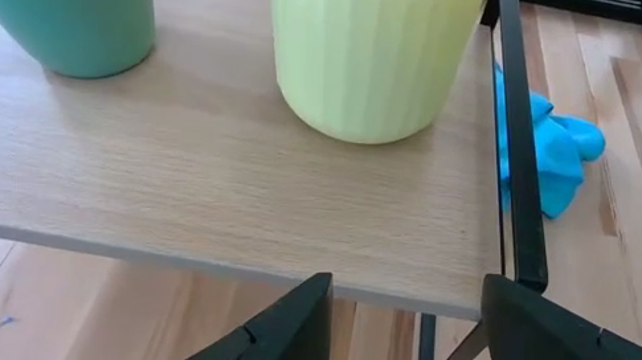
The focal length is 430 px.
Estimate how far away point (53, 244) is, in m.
0.166
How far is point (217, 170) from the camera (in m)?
0.187
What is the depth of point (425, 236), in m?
0.181
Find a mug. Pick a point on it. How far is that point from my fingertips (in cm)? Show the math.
Where the fingertips would meet: at (415, 295), depth ≈ 11.0 cm
Mug: at (367, 50), depth ≈ 15.5 cm
Forward = object depth - fingertip depth = 15.5 - 11.0 = 4.5 cm
Right of the fingertips ≈ -1.3 cm
Down from the fingertips ≈ -8.0 cm
Straight-line distance = √(forward² + right² + down²) = √(4.5² + (-1.3)² + (-8.0)²) = 9.3 cm
